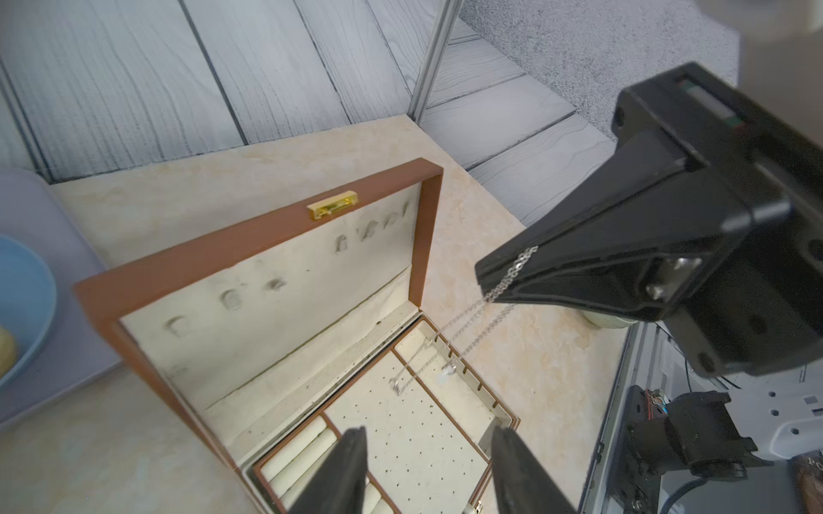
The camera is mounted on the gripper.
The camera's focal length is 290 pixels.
Someone directly behind the camera, looking where it looks, wants to face the lid. Should they turn left or right? left
If the lid were removed, would the number of items to the right of the gripper, from the camera's view, go down? no
